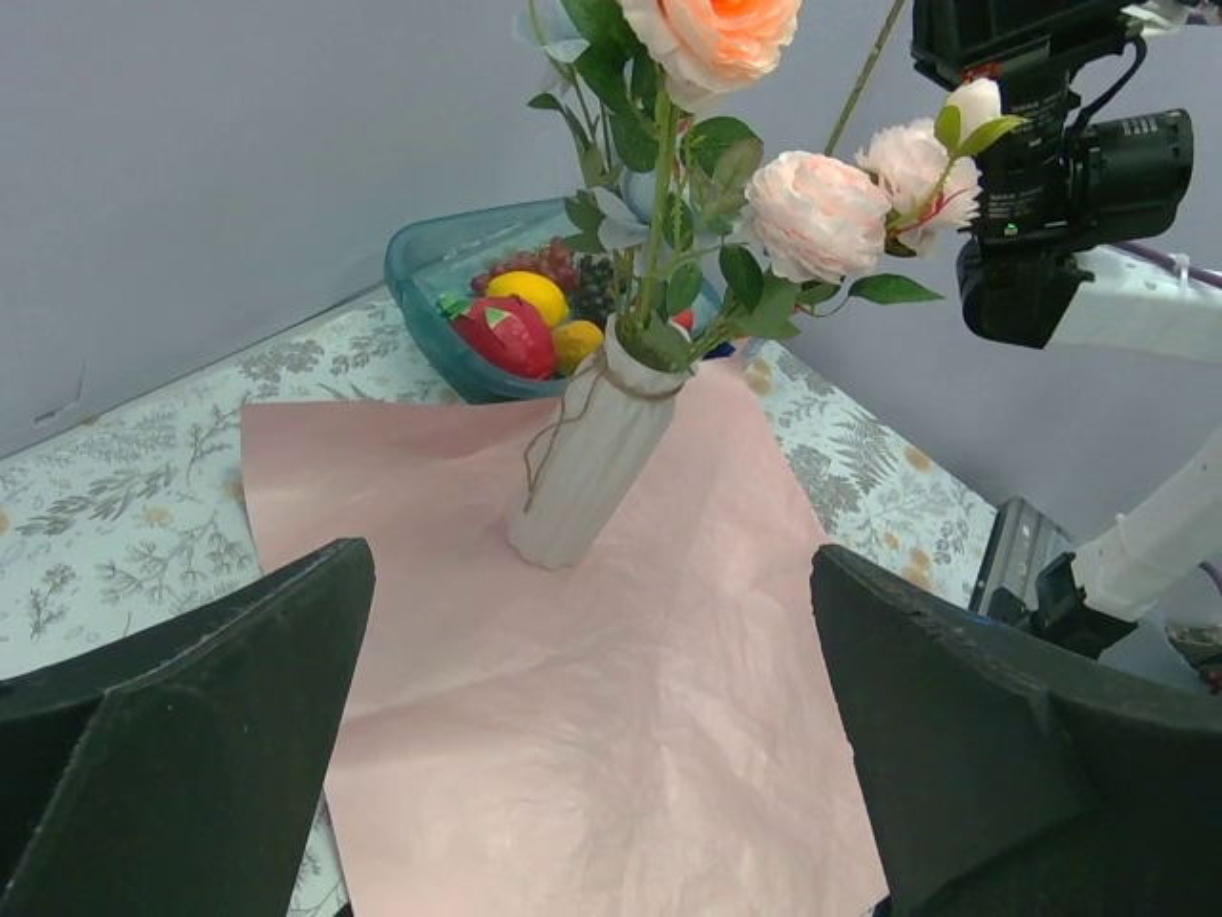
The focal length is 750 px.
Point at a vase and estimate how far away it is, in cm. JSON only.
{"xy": [613, 415], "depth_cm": 52.2}
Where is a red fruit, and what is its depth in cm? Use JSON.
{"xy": [503, 329], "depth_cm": 69.4}
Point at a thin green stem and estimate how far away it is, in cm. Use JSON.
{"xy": [881, 39], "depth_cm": 80.7}
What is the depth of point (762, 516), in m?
0.801
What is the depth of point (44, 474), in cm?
54.6
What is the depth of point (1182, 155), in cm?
43.0
